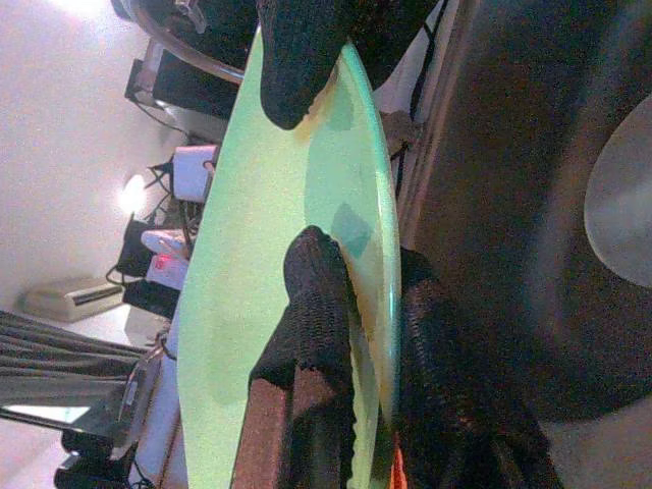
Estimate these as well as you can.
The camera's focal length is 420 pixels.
| pixel 542,297 depth (cm) | 44.2 |
| pixel 627,84 depth from viewpoint (cm) | 43.3 |
| direct distance pixel 567,318–pixel 547,106 (cm) | 24.1 |
| z offset pixel 567,318 from pixel 282,404 (cm) | 35.3 |
| pixel 547,106 z distance from camera (cm) | 46.7 |
| Euclidean pixel 637,197–pixel 627,84 (cm) | 20.4 |
